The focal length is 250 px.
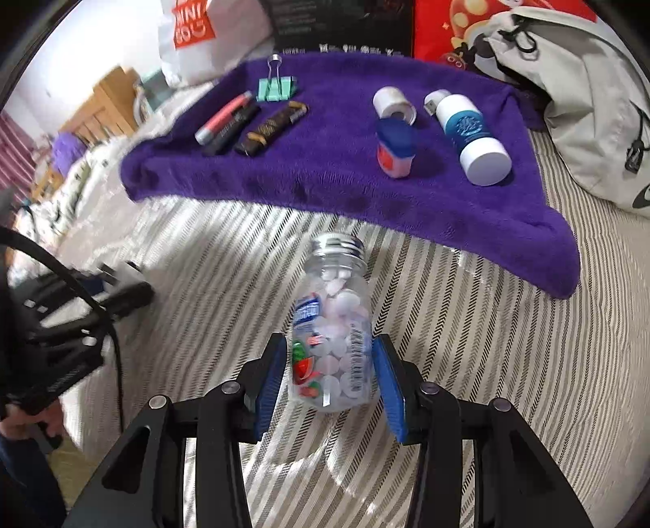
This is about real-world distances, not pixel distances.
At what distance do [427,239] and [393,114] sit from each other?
0.355ft

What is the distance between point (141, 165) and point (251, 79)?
0.591 ft

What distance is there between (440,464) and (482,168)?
0.164 metres

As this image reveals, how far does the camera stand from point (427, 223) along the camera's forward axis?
0.128 metres

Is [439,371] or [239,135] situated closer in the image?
[439,371]

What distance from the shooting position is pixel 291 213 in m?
0.163

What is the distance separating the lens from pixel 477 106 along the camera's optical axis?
0.584 feet

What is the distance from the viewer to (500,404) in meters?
0.061

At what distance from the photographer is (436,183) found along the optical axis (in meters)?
0.153

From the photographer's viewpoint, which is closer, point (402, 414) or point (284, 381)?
point (402, 414)

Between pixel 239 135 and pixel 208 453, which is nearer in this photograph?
pixel 208 453

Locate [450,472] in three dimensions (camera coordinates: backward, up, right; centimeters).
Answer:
(-4.0, -4.7, 2.9)

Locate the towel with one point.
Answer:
(325, 183)

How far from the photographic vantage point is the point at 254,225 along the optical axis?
16.5 centimetres

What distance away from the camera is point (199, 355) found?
0.443ft

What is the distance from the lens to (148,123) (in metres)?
0.295

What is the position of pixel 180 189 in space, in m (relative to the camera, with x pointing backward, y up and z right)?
(-0.181, 0.076, -0.131)

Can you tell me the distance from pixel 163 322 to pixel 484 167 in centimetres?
24.4

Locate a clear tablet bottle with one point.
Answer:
(337, 325)
